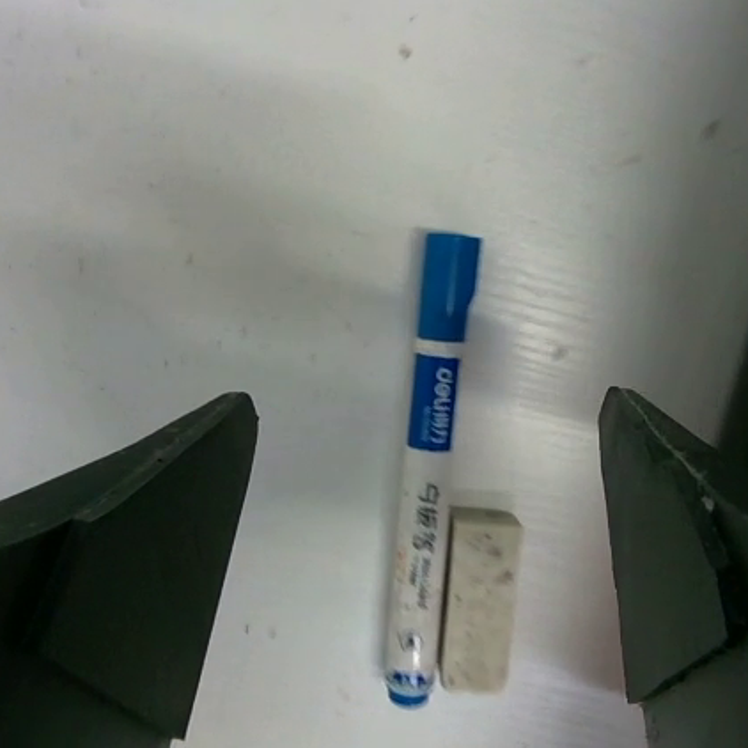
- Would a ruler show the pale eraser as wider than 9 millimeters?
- Yes.
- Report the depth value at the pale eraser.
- 209 millimeters.
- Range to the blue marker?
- 203 millimeters.
